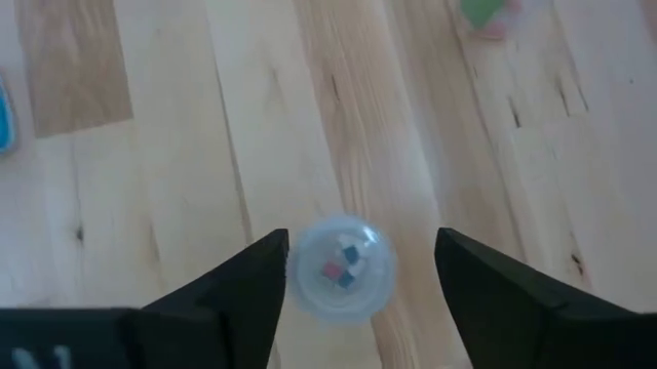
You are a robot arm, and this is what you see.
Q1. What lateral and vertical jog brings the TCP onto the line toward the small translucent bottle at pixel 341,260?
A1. Adjust 0.7cm to the left and 2.5cm down.

